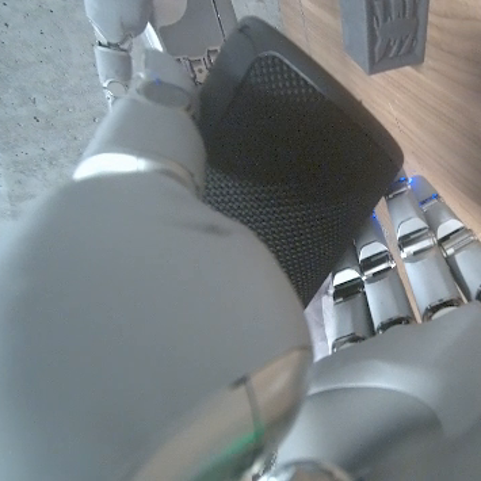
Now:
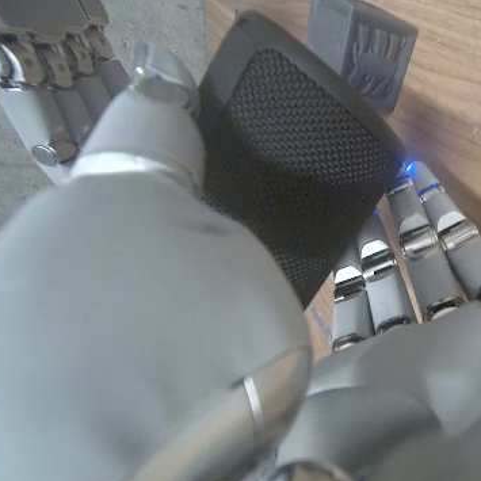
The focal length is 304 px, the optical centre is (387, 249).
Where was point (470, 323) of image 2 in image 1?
moved
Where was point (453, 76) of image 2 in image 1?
[462, 18]
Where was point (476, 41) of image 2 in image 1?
out of view
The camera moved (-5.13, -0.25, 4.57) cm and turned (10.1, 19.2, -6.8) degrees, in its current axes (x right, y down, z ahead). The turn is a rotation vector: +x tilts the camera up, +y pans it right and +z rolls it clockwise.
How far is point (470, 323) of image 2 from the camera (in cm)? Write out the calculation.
In image 1: it moved, so can't triangulate
Depth ≈ 6.9 cm
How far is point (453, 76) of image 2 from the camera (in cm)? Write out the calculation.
In image 1: (462, 18)
Lens distortion: small, but non-square pixels can throw off triangulation
Depth ≈ 19.5 cm
